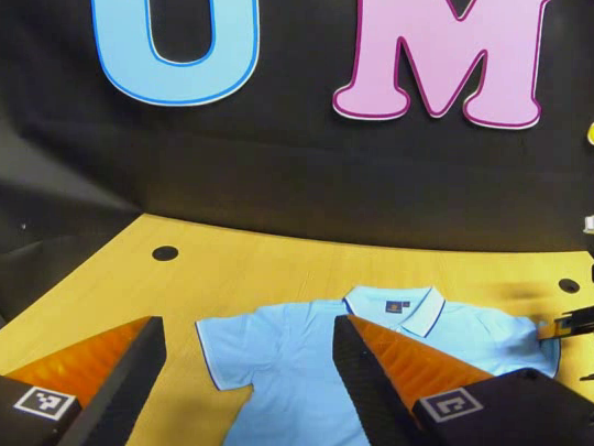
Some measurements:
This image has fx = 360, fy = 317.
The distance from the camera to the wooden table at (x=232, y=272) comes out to 25.5 inches.
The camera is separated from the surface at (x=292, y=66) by 17.9 inches.
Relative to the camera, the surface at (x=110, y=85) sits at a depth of 19.4 inches.
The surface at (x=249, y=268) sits 26.1 inches from the camera.
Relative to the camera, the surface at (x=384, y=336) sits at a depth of 5.3 inches.
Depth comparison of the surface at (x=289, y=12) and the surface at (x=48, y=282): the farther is the surface at (x=48, y=282).
